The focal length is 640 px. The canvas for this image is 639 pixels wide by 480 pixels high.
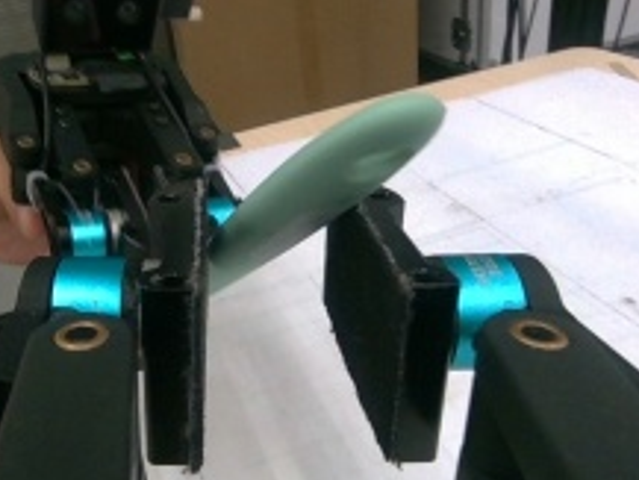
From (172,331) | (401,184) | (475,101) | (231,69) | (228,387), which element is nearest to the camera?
(172,331)

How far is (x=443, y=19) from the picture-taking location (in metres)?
2.257

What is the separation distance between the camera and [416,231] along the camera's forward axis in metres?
0.440

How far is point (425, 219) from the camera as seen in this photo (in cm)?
45.1

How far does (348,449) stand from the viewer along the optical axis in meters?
0.289

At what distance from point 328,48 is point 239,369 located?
1692 mm

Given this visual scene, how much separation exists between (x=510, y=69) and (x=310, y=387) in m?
0.545

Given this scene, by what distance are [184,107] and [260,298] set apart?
0.185 metres

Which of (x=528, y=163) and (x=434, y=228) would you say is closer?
(x=434, y=228)

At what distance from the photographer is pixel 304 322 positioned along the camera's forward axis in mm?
364

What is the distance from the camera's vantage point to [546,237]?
16.62 inches

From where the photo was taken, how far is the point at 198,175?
0.199 meters

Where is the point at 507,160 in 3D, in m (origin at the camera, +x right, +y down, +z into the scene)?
(0.140, -0.062, 0.518)

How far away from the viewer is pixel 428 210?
0.461 m

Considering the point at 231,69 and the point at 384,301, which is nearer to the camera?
the point at 384,301

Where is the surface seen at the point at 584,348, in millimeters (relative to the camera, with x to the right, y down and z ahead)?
(27, 11, 72)

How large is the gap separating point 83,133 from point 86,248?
48 mm

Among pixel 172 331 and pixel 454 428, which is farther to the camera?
pixel 454 428

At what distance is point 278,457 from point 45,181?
168 millimetres

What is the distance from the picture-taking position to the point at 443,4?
2.234 metres

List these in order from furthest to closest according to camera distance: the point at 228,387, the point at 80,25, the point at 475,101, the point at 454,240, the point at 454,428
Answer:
the point at 475,101 > the point at 454,240 > the point at 228,387 > the point at 454,428 > the point at 80,25

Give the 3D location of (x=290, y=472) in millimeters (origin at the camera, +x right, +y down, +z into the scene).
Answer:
(-14, 99, 280)

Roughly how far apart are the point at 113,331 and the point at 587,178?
0.469 m
